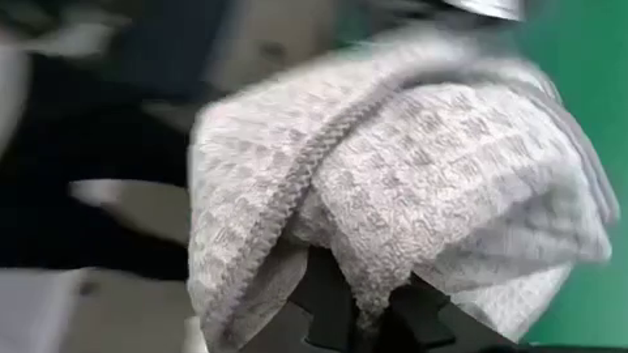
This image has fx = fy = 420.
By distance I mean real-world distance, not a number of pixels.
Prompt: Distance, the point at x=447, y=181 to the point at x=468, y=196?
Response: 0.5 cm

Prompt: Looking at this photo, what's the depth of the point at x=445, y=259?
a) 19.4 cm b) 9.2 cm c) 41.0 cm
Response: b)

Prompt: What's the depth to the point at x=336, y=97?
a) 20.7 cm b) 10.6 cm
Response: b)

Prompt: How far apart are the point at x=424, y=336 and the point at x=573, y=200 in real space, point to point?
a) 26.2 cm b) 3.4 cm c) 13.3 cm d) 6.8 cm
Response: d)

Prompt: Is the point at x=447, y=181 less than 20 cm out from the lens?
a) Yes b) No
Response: a)

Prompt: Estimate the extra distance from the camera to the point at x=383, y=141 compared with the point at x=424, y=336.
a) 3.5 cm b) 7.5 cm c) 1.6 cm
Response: a)

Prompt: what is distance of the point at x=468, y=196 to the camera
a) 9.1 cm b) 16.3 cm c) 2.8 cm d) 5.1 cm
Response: a)

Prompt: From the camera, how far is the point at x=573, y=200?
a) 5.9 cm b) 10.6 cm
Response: b)

